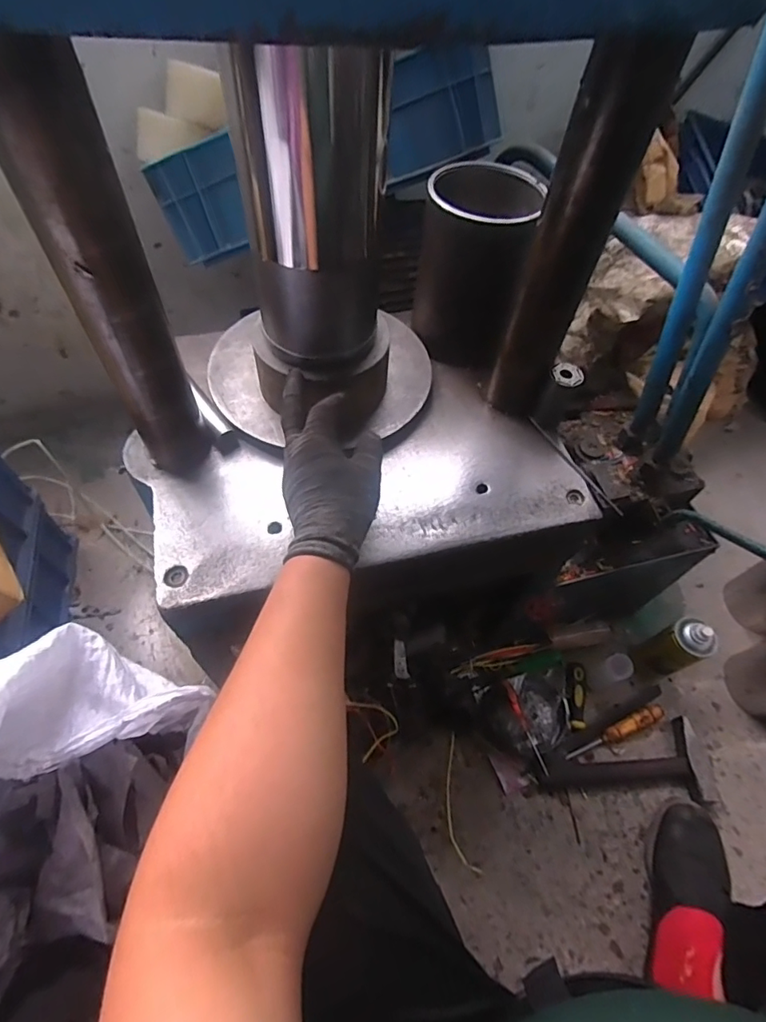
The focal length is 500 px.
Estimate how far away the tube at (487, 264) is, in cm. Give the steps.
Edge pixels: (494, 163), (438, 361)
True size ≈ 24.5 cm
Size in the image = √((494 − 438)² + (361 − 163)²) = 206 px
Distance from the camera = focal length × true size / size in the image = 500 × 24.5 / 206 = 59.5 cm
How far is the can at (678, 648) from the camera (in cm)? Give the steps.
Edge pixels: (633, 666), (713, 629)
True size ≈ 14.6 cm
Size in the image = √((713 − 633)² + (666 − 629)²) = 88 px
Distance from the camera = focal length × true size / size in the image = 500 × 14.6 / 88 = 83.0 cm
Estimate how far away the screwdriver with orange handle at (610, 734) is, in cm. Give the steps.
Edge pixels: (566, 760), (663, 709)
True size ≈ 18.0 cm
Size in the image = √((663 − 566)² + (760 − 709)²) = 110 px
Distance from the camera = focal length × true size / size in the image = 500 × 18.0 / 110 = 81.8 cm
